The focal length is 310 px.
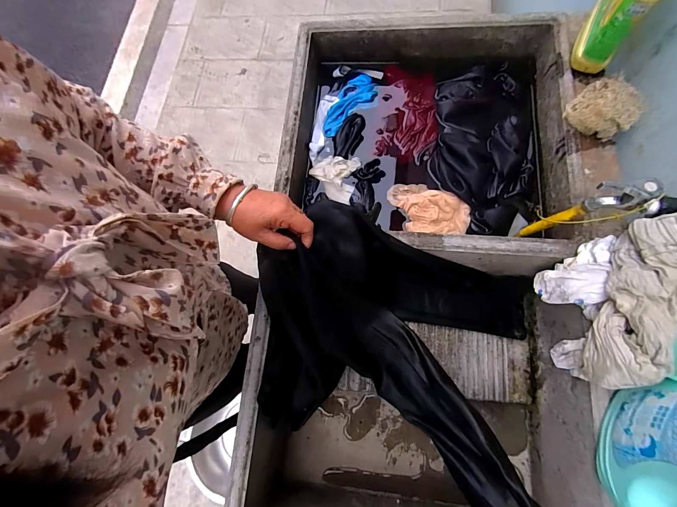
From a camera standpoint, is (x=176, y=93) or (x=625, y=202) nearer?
(x=625, y=202)

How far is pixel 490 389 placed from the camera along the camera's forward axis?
0.572 m

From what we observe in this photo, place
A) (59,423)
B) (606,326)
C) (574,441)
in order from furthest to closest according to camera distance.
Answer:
(574,441)
(606,326)
(59,423)

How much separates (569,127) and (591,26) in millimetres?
175

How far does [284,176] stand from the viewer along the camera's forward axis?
1.949 feet

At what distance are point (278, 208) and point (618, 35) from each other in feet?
1.891

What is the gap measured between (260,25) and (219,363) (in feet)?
5.764

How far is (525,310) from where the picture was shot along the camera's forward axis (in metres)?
0.615

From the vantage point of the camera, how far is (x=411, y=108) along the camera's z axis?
680 mm

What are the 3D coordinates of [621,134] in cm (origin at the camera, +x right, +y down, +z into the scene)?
(49.0, -20.7, 54.1)

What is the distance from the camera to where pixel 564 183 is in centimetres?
53.5

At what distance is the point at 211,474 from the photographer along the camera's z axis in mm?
1021

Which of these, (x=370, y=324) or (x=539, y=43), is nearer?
(x=370, y=324)

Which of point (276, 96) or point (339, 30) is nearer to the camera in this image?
point (339, 30)

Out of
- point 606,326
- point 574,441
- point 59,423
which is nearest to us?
point 59,423

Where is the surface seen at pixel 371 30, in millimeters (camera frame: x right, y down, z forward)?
(69, -467, 653)

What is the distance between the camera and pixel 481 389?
0.570 m

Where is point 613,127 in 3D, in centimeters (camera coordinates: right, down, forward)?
(44.8, -20.5, 50.8)

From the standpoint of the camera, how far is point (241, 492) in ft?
1.529

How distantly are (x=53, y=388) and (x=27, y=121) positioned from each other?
0.161 metres

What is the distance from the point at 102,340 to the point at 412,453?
23.23 inches

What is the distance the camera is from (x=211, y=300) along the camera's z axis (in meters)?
0.444

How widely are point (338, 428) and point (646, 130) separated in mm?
750
